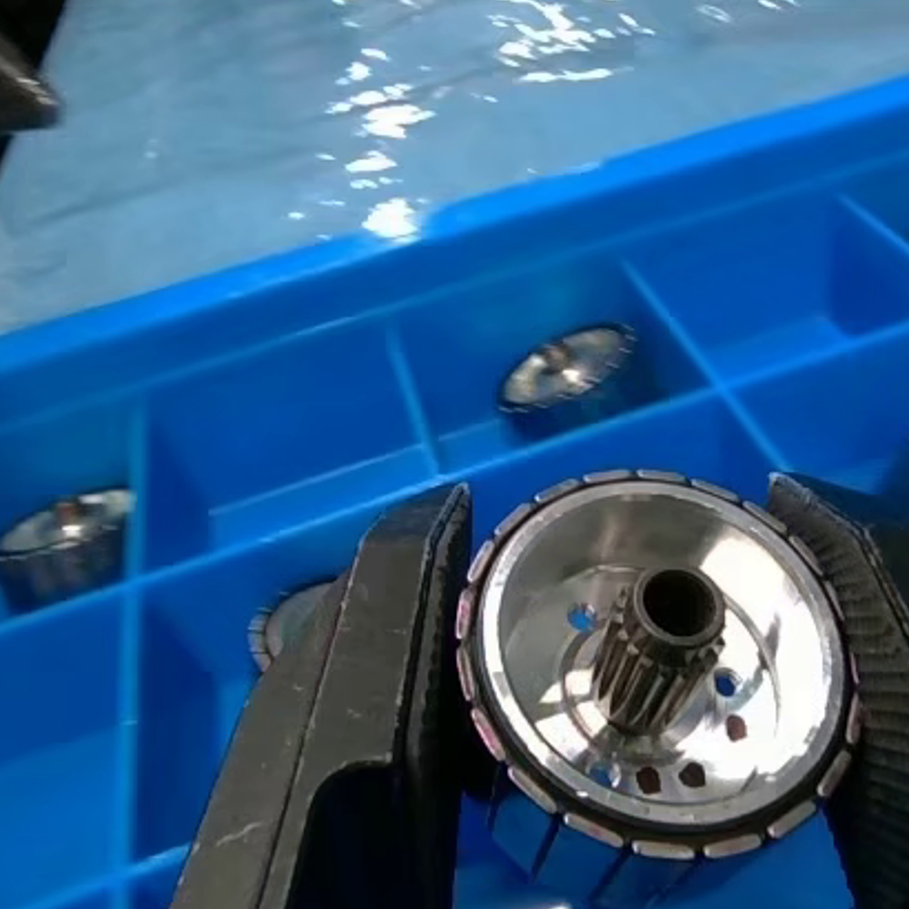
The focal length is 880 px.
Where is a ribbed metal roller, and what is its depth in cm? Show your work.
Location: (657, 677)
Endpoints: (473, 720), (842, 644)
Size in pixels = √((842 - 473)² + (720 - 644)²) = 377 px
Physical size ≈ 3.4 cm
Distance from the camera = focal length · physical size / size in pixels = 880 · 3.4 / 377 = 7.9 cm
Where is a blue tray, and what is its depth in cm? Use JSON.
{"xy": [23, 765], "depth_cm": 15.8}
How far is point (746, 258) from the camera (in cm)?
19.7
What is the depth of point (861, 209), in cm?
19.3
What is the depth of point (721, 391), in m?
0.157
